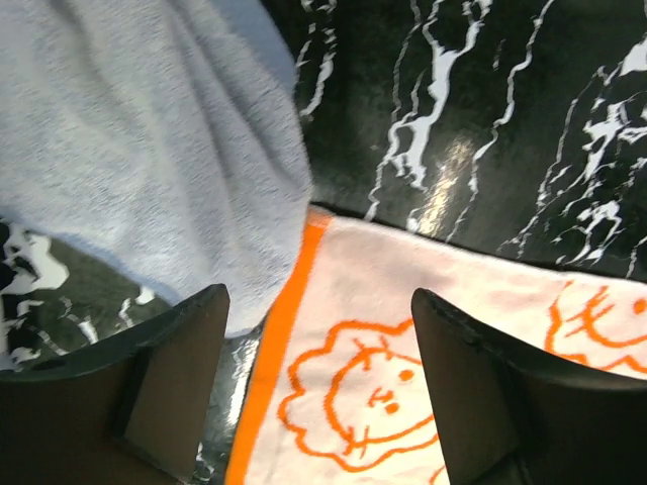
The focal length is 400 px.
The straight-line distance between the surface at (50,415) and the surface at (17,247) is 16 cm.
The estimated depth of the surface at (346,304) from the camera is 23 cm.
Relative to the camera, the surface at (197,163) sits at a depth of 15 cm.
The surface at (142,103) is more remote from the camera than the surface at (50,415) by 9 cm.
The image puts the surface at (17,247) at a depth of 18 cm.
